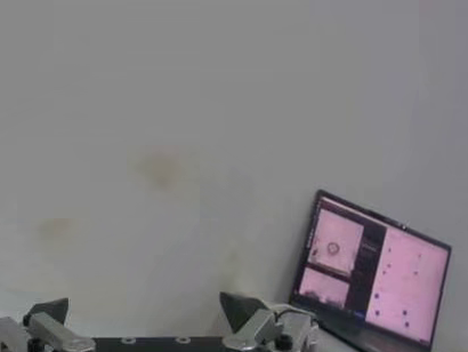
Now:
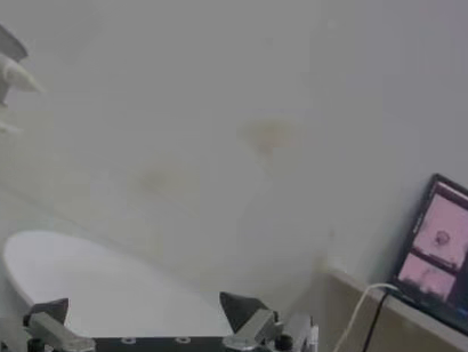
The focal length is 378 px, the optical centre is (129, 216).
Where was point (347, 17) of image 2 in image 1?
[219, 54]
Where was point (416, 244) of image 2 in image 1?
[311, 258]
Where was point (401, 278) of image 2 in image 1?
[302, 292]
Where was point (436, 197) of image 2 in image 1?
[322, 211]
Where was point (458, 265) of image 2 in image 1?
[349, 272]
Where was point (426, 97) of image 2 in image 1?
[299, 121]
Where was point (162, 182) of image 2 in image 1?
[62, 227]
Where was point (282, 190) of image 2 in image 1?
[182, 221]
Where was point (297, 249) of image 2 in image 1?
[204, 276]
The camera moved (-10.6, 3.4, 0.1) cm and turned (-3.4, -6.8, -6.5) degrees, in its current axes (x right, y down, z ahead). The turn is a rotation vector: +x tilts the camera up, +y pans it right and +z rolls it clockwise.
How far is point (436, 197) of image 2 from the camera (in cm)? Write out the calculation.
Match in image 1: (322, 211)
Lens distortion: too large to triangulate
Estimated depth ≈ 73.5 cm
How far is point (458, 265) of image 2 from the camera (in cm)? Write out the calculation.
Match in image 1: (349, 272)
Lens distortion: too large to triangulate
Estimated depth ≈ 73.0 cm
